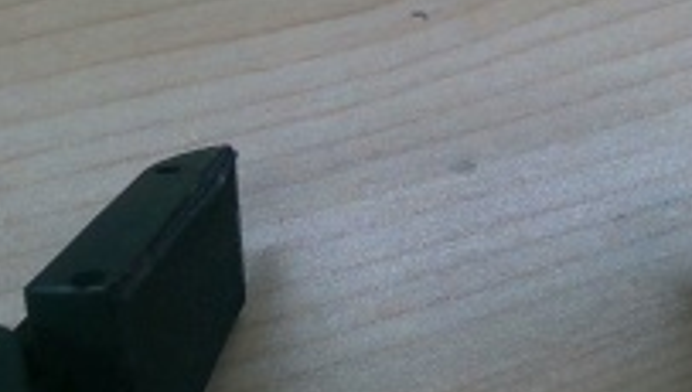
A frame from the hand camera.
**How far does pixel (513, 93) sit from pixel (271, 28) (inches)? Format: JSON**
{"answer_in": 1.7}

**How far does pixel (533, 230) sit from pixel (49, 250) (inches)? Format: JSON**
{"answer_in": 2.8}

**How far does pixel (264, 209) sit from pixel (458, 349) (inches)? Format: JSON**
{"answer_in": 1.4}

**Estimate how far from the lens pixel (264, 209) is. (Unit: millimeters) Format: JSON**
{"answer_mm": 114}

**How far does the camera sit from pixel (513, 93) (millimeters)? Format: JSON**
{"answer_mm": 119}

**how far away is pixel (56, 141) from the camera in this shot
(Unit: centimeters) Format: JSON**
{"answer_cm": 12.2}

